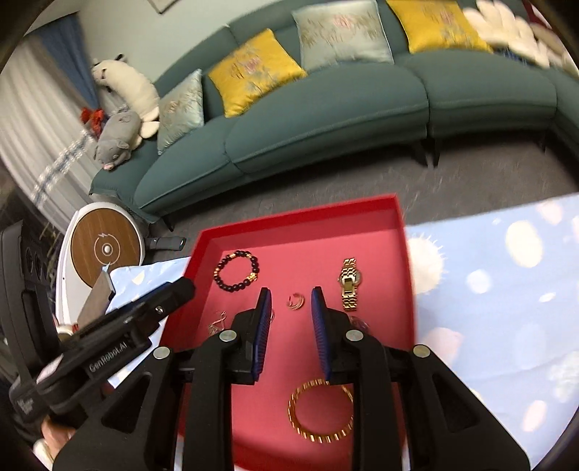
camera to pixel [130, 210] distance pls
Measure in centimetres.
Answer: 108.5 centimetres
Pixel [381, 228] is how far from the camera (centimetres)?
Answer: 21.9 centimetres
what depth is pixel [123, 353] at
Measure in centimetres.
Answer: 7.4 centimetres
